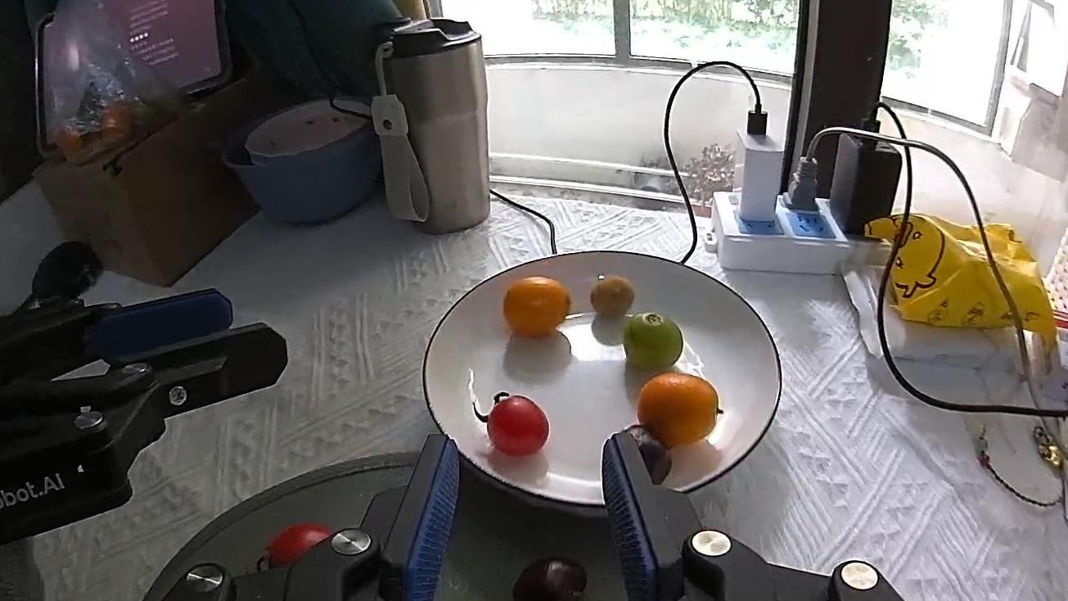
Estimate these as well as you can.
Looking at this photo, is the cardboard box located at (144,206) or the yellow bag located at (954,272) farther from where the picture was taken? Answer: The cardboard box.
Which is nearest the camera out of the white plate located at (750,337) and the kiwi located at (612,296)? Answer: The white plate.
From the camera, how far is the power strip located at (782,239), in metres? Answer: Roughly 0.315m.
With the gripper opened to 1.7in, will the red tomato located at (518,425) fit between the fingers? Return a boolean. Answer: True
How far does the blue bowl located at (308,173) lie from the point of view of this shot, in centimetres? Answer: Roughly 37.6cm.
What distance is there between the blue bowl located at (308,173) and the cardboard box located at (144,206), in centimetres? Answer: Roughly 15.3cm.
